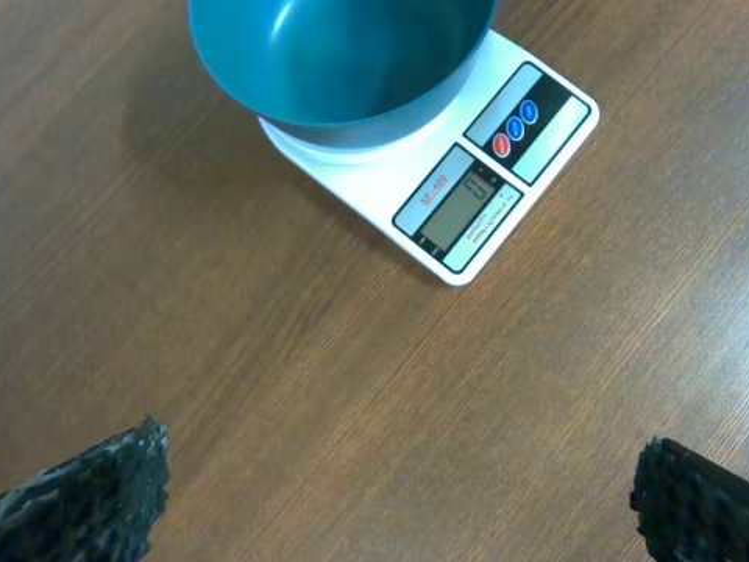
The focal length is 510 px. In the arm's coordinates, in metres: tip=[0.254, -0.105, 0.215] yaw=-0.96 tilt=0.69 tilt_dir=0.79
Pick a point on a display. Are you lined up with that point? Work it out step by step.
Display: pixel (473, 192)
Spot straight below the gripper: (460, 417)
Gap right in the picture ≈ 0.011 m
Gap up in the picture ≈ 0.139 m
Picture right, in the arm's axes = (cos(yaw), sin(yaw)) = (cos(-0.96), sin(-0.96)) = (0.574, -0.819)
Picture up, in the arm's axes = (-sin(yaw), cos(yaw)) = (0.819, 0.574)
Move = gap right × picture right + gap up × picture up = 0.011 × (0.574, -0.819) + 0.139 × (0.819, 0.574) = (0.120, 0.071) m
Target = tip + move = (0.254, -0.105) + (0.120, 0.071) = (0.374, -0.034) m
Distance to move = √(0.120² + 0.071²) = 0.139 m
Lined up (within 0.02 m)? 0.139 ≥ 0.02, so no
